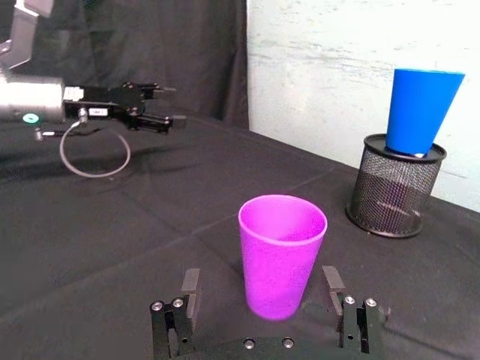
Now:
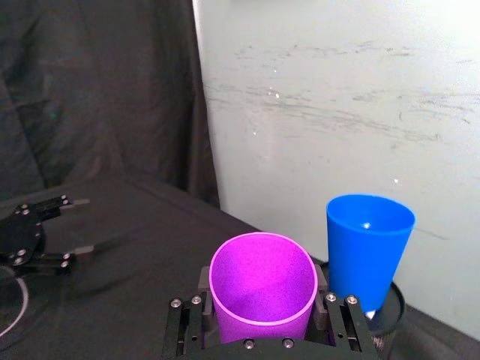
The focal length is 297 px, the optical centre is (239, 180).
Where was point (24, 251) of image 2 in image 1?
[136, 108]
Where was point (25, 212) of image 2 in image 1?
[130, 86]
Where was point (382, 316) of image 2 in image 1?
[427, 157]
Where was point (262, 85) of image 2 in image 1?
[305, 39]
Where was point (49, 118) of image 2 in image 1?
[113, 48]
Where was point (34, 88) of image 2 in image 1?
[105, 18]
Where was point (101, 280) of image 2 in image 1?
[173, 164]
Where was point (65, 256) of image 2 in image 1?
[166, 118]
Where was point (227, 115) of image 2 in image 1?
[266, 69]
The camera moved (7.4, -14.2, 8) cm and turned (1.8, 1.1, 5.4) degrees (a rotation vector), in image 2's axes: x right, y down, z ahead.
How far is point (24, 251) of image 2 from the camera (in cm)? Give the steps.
Match in image 1: (136, 108)
Lens distortion: small
With the camera's turn undone = (136, 108) rotated by (-1.8, -1.1, -5.4) degrees = (124, 128)
Shift in y = 128 − 251 = -123 px
Pixels from centre = 128 − 180 = -52 px
Depth = (focal length × move down − pixels from centre × move ahead) / shift = (297 × (-14.2) − (-52) × 8) / (-123) = (-4217.4 − (-416)) / (-123) = -3801.4 / (-123) = 30.9 cm
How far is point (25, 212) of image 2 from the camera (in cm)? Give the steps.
Match in image 1: (130, 86)
Lens distortion: small
With the camera's turn undone = (130, 86) rotated by (-1.8, -1.1, -5.4) degrees = (117, 106)
Shift in y = 106 − 212 = -106 px
Pixels from centre = 106 − 180 = -74 px
Depth = (focal length × move down − pixels from centre × move ahead) / shift = (297 × (-14.2) − (-74) × 8) / (-106) = (-4217.4 − (-592)) / (-106) = -3625.4 / (-106) = 34.2 cm
